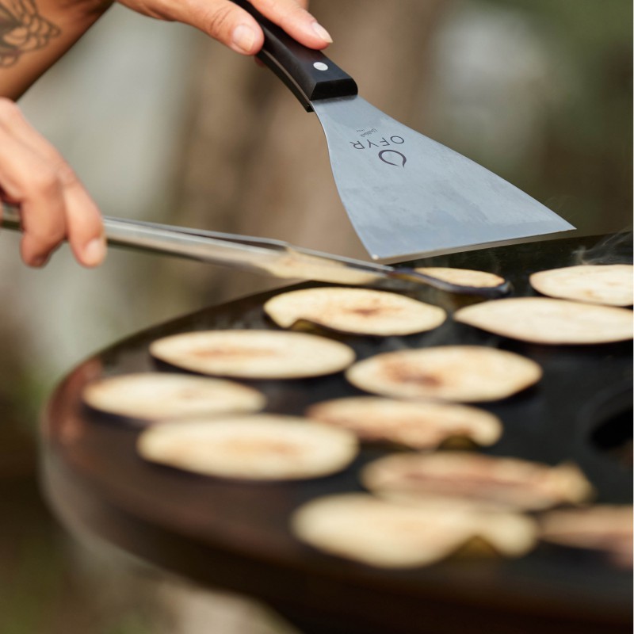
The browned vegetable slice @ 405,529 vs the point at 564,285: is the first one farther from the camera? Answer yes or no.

no

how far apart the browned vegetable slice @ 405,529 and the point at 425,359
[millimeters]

135 millimeters

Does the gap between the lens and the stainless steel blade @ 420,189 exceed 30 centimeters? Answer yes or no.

yes

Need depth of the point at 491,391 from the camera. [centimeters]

55.8 centimeters

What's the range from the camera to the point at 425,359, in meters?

0.589 meters

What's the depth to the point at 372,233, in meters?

0.648 meters

